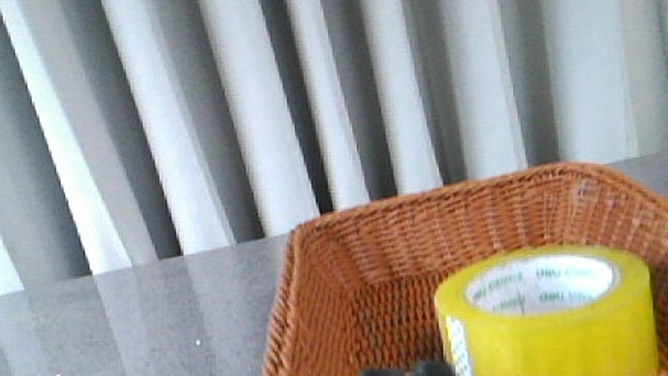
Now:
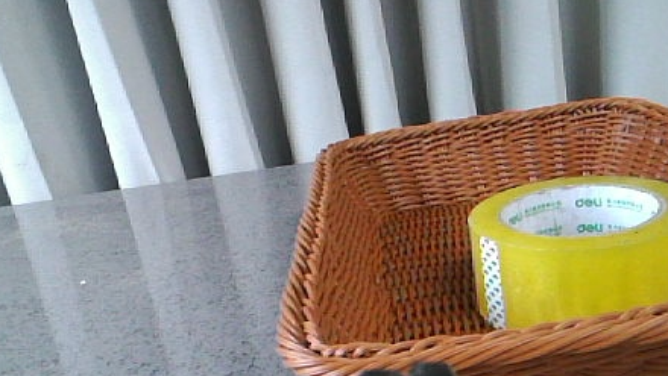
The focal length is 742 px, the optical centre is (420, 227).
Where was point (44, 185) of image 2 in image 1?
[15, 275]
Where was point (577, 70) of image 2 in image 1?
[533, 128]
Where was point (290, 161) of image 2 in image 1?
[261, 235]
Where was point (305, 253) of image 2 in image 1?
[277, 346]
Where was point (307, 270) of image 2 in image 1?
[279, 364]
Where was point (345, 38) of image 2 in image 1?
[308, 113]
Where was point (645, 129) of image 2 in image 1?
[599, 193]
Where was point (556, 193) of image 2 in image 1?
[517, 265]
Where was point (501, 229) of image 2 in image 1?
[466, 307]
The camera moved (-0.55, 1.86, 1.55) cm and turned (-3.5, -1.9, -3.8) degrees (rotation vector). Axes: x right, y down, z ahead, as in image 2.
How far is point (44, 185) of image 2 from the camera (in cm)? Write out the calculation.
Same point in image 1: (15, 275)
Lens distortion: small
Corrected for the turn = (15, 275) rotated by (3.5, 1.9, 3.8) degrees = (46, 204)
Parallax in y = 204 - 185 = 19 px
Pixels from centre = 204 - 227 = -23 px
Depth = (focal length · move down - pixels from centre · move ahead) / parallax = (742 · 1.86 - (-23) · 1.55) / 19 = (1380.12 - (-35.65)) / 19 = 1415.77 / 19 = 74.5 cm
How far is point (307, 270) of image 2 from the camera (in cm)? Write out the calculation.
Same point in image 1: (279, 364)
Lens distortion: small
Corrected for the turn = (279, 364) rotated by (3.5, 1.9, 3.8) degrees = (298, 308)
Parallax in y = 308 - 270 = 38 px
Pixels from centre = 308 - 227 = 81 px
Depth = (focal length · move down - pixels from centre · move ahead) / parallax = (742 · 1.86 - 81 · 1.55) / 38 = (1380.12 - 125.55) / 38 = 1254.57 / 38 = 33.0 cm
